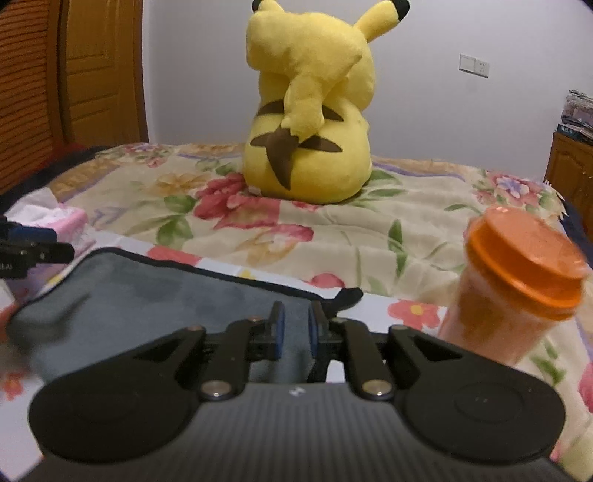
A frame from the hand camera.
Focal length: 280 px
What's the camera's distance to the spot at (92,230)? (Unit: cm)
30.1 cm
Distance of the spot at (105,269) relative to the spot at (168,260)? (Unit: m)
0.076 m
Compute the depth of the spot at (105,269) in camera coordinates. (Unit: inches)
9.7 in
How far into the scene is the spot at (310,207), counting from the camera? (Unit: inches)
16.5 in
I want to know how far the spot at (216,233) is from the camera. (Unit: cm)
37.1 cm
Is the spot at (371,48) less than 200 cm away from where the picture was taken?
Yes
